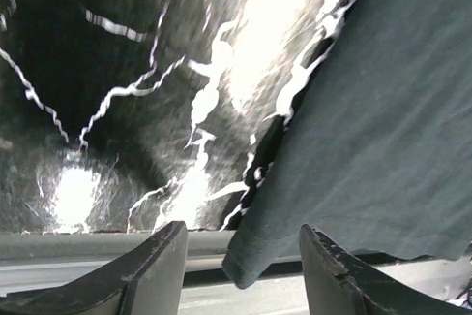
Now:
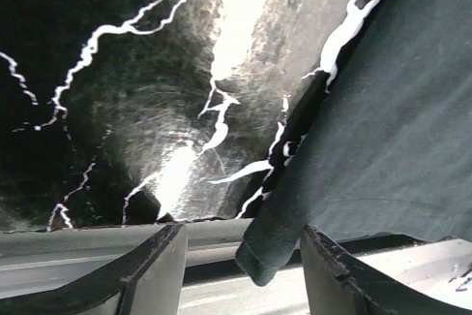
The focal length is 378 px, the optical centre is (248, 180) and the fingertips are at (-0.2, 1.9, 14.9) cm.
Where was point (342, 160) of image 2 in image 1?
[304, 183]
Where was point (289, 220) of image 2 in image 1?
[262, 231]
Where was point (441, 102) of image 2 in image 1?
[388, 135]
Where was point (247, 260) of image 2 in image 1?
[230, 267]
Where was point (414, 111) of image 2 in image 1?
[364, 144]
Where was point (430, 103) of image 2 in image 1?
[377, 136]
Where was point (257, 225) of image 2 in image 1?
[238, 236]
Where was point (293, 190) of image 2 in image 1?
[263, 206]
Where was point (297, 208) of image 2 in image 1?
[267, 222]
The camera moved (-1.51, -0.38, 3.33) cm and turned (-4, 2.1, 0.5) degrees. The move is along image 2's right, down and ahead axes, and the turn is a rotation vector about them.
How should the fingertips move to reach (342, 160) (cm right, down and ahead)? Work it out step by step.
In image 1: (304, 183)
Lens distortion: small
With the camera's turn undone = (304, 183) rotated by (4, -2.1, -0.5) degrees = (290, 156)
Shift in x = 290 - 342 = -52 px
Pixels from centre = 290 - 248 = 42 px
Depth = (focal length × move right - pixels from centre × move ahead) / shift = (378 × (-1.51) - 42 × 3.33) / (-52) = (-570.78 - 139.86) / (-52) = -710.64 / (-52) = 13.7 cm
Right of the camera = (x - centre x) × depth / focal length = (342 - 248) × 13.7 / 378 = 3.4 cm
Down from the camera = (y - centre y) × depth / focal length = (160 - 180) × 13.7 / 378 = -0.7 cm
Offset = (right, down, depth) - fingertips = (3.4, -0.7, 13.7) - (-0.2, 1.9, 14.9) = (3.6, -2.6, -1.2) cm
If I closed now, would that point be between the fingertips? no
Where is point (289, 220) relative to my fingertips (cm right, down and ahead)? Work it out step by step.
In image 1: (262, 231)
Lens distortion: small
With the camera's turn undone = (262, 231) rotated by (4, -2.1, -0.5) degrees = (248, 204)
Shift in x = 248 - 289 = -41 px
Pixels from centre = 248 - 248 = 0 px
Depth = (focal length × move right - pixels from centre × move ahead) / shift = (378 × (-1.51) - 0 × 3.33) / (-41) = (-570.78 - 0) / (-41) = -570.78 / (-41) = 13.9 cm
Right of the camera = (x - centre x) × depth / focal length = (289 - 248) × 13.9 / 378 = 1.5 cm
Down from the camera = (y - centre y) × depth / focal length = (220 - 180) × 13.9 / 378 = 1.5 cm
Offset = (right, down, depth) - fingertips = (1.5, 1.5, 13.9) - (-0.2, 1.9, 14.9) = (1.7, -0.4, -1.0) cm
If I closed now, would that point be between the fingertips? maybe
